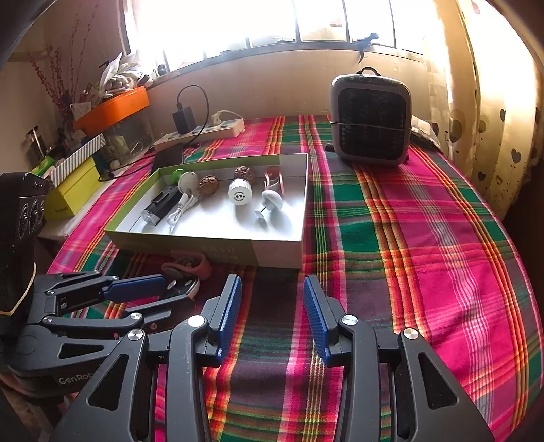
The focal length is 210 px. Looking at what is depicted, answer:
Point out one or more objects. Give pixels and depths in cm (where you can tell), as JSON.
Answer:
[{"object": "disc", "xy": [190, 289], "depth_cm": 16.0}, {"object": "orange tray", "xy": [116, 105], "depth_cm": 38.9}, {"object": "yellow box", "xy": [73, 194]}]

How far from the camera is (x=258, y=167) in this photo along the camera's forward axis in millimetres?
272

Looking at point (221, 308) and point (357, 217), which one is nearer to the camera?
point (221, 308)

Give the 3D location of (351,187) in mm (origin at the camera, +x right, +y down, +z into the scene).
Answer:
(102, -52, 248)

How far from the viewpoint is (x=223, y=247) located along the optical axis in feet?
0.557

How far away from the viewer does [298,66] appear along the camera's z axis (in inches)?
17.39

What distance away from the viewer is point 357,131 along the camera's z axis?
0.247 meters

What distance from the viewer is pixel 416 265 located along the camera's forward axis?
15.3 cm

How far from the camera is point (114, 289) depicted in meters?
0.126

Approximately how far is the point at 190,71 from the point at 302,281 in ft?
2.194

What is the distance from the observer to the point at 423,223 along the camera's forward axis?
0.185 metres

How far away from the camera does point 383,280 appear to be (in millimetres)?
152

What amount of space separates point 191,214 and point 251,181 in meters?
0.087

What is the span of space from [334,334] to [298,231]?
0.137 metres

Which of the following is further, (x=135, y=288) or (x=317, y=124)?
(x=317, y=124)

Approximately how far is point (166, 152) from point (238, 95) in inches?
10.85

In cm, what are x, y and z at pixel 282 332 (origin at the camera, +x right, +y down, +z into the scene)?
(0.9, 7.5, 13.8)
